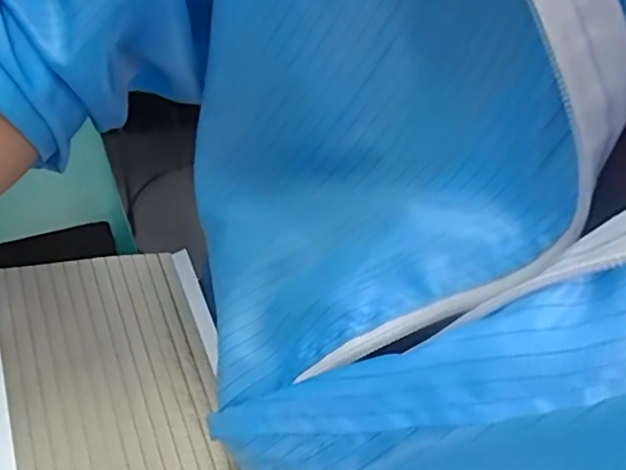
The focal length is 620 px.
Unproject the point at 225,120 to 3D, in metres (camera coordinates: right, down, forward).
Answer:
(-0.041, -0.052, 0.282)

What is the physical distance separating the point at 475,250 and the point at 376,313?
0.036 metres

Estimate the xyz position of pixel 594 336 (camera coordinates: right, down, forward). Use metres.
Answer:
(0.060, 0.022, 0.147)

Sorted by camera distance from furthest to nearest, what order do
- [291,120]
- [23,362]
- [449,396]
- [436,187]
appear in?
[23,362] > [291,120] > [436,187] > [449,396]

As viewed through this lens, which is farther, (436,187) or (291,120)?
(291,120)

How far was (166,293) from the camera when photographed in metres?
0.359

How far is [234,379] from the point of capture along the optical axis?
241mm

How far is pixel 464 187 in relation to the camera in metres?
0.221

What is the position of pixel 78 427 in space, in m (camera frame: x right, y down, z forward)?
(-0.113, 0.093, 0.282)

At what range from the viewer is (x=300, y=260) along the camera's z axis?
0.808 feet

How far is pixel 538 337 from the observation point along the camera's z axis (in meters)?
0.152

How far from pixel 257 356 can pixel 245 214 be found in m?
0.066

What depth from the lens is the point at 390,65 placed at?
23.5 centimetres

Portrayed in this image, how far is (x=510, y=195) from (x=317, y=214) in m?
0.076

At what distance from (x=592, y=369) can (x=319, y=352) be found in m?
0.091

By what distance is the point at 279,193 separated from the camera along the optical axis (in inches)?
10.69

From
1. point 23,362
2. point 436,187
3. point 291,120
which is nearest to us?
point 436,187

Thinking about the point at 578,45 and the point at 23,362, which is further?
the point at 23,362

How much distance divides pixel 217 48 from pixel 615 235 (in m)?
0.174

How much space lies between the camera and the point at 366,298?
0.215m

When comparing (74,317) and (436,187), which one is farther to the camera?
(74,317)

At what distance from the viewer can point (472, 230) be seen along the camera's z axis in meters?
0.209

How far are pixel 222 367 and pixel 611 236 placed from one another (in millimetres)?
145
